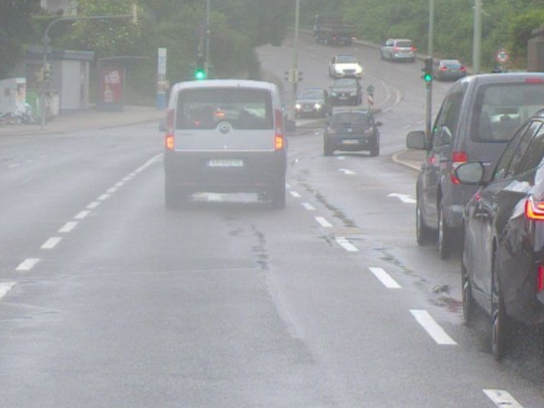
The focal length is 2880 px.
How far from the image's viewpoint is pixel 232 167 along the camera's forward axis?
40.4m

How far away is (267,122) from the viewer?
4069 centimetres

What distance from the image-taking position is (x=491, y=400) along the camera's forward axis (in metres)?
15.4

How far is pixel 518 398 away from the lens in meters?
15.0

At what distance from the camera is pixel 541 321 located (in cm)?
1566

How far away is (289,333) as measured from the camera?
63.2ft

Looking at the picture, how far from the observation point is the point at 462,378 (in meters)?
16.1

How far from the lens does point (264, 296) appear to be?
22.8m
